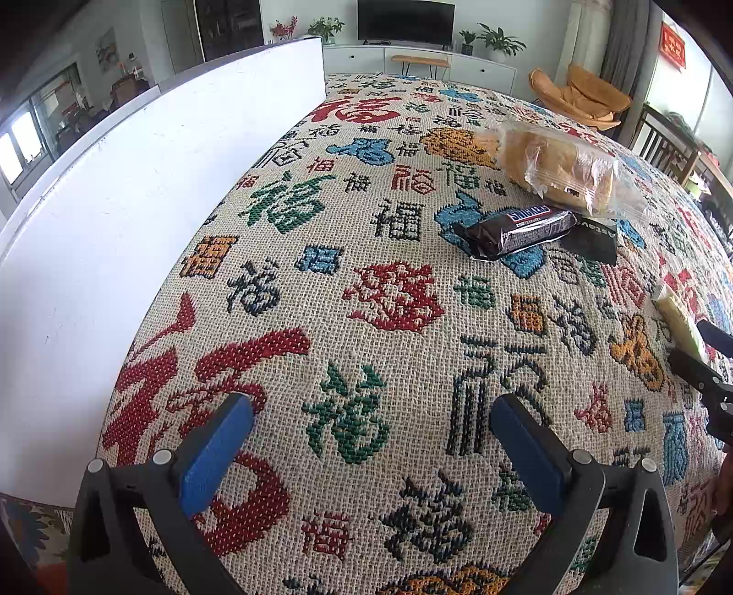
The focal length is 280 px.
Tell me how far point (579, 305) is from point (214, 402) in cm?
20.2

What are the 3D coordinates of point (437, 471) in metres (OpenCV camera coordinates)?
(0.026, 0.061, 0.096)

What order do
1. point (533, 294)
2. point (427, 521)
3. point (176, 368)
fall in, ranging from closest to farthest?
point (427, 521)
point (176, 368)
point (533, 294)

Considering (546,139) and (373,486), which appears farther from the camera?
(546,139)

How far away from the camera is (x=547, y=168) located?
135 millimetres

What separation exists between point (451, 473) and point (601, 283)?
156 mm

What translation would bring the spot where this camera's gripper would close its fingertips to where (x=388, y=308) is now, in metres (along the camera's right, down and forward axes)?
(0.008, -0.038, 0.003)

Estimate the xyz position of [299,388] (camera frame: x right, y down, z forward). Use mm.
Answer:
(-30, 31, 113)

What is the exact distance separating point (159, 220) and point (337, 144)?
167 millimetres

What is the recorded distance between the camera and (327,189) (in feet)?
0.59

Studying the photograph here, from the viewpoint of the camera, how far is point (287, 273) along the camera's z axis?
0.474 feet

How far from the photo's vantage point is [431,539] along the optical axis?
0.08 meters

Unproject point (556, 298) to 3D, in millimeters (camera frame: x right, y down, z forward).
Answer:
(106, -10, 136)

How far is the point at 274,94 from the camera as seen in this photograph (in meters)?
0.19

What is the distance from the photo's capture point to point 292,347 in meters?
0.12

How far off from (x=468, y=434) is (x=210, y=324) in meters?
0.13

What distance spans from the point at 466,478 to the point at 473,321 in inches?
2.86

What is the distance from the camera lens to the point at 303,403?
110 mm

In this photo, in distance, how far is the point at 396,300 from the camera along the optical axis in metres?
0.14

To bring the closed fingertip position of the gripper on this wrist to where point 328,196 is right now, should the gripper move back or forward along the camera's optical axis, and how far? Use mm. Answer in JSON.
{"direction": "forward", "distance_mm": 46}

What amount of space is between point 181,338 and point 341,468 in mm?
104

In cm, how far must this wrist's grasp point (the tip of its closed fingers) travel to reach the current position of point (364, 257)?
6.9

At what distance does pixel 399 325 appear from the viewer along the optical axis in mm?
129

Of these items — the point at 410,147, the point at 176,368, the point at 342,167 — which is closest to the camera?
the point at 176,368

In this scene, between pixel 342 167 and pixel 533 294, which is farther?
pixel 342 167

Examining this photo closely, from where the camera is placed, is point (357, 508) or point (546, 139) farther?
point (546, 139)

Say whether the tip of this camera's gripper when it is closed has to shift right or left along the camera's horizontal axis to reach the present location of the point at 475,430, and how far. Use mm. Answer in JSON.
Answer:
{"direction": "right", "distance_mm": 43}
